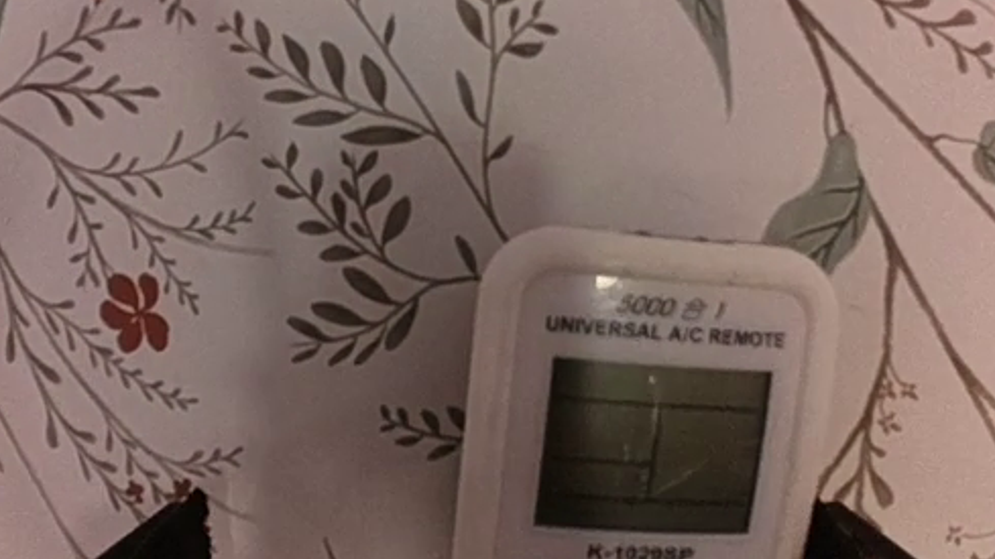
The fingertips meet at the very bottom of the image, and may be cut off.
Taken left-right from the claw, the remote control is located 0.017 m right.
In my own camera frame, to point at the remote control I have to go up.
